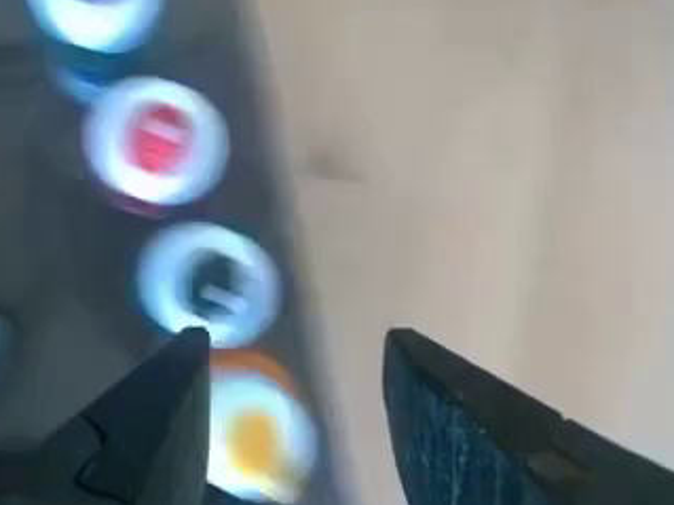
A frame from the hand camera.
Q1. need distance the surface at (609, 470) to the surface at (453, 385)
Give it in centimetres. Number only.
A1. 2.2

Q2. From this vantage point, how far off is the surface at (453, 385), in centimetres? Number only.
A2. 8.7

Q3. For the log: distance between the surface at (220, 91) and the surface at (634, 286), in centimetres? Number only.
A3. 18.3

